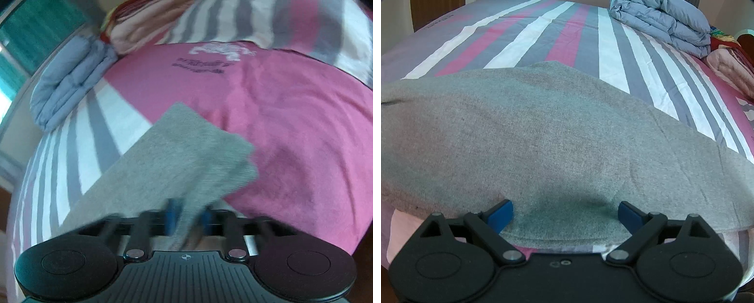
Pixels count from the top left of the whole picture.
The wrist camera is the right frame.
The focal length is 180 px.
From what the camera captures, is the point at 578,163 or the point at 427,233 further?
the point at 578,163

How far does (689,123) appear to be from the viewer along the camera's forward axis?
0.946ft

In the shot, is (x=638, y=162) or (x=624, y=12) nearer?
(x=638, y=162)

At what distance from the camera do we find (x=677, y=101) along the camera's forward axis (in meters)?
0.33

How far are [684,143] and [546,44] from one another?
35.0 centimetres

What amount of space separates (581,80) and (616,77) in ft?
0.29

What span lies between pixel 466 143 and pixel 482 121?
3.1 cm

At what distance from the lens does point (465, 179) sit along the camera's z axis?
15.3 cm

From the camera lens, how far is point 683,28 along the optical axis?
0.60 meters

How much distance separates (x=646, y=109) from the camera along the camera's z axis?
0.27m

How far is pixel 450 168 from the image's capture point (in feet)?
0.51

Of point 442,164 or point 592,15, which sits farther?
point 592,15

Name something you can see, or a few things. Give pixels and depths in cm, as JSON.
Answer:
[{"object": "grey pants", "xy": [532, 132], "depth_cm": 19.2}, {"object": "striped bed sheet", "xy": [571, 39], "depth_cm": 40.1}, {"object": "folded blue-grey quilt", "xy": [660, 22], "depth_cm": 61.7}]

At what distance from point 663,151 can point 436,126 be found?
0.956 ft

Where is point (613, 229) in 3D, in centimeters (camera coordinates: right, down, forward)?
(4.3, 7.2, 15.4)

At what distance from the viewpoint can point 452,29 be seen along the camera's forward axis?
0.41m

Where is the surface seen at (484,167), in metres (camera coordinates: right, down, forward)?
(-0.081, 0.014, 0.163)

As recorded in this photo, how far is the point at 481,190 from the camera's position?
0.496 ft
